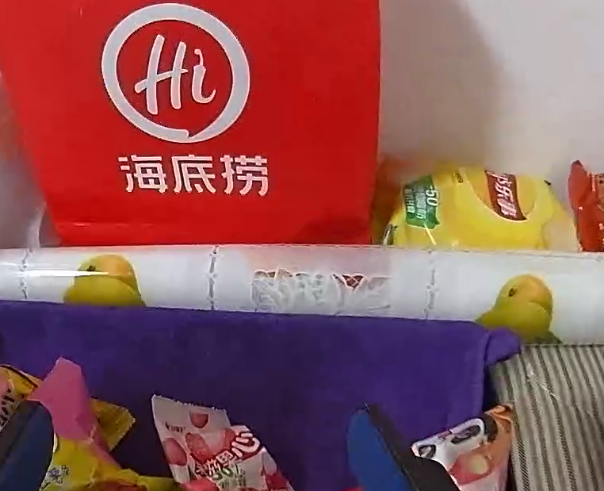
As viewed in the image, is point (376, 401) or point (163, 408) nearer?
point (163, 408)

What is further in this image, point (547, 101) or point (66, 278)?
point (547, 101)

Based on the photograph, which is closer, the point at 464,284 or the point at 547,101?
the point at 464,284

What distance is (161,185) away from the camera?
11.73 inches

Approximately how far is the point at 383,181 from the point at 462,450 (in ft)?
0.750

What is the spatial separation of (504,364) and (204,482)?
0.207 metres

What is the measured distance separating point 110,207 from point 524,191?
307 millimetres

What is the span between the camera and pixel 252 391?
265 millimetres

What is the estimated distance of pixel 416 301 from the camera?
10.56 inches

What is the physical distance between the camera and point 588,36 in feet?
1.068

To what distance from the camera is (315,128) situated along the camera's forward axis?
0.270 metres

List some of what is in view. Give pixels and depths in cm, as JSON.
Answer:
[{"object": "purple towel", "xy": [272, 361], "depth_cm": 27.0}, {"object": "rolled lemon-print sheet", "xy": [272, 281], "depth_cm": 26.8}, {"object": "red paper bag", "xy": [193, 59], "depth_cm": 24.4}, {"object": "strawberry packet", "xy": [224, 464], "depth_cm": 19.5}]

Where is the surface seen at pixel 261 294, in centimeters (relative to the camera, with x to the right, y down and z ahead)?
(-2.2, 2.7, 26.9)

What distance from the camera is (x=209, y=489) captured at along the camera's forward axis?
0.176m

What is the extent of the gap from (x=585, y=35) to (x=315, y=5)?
0.254m

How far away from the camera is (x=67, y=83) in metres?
0.253

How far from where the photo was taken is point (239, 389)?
0.266 meters

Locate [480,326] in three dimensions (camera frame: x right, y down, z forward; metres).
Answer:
(0.104, 0.044, 0.265)
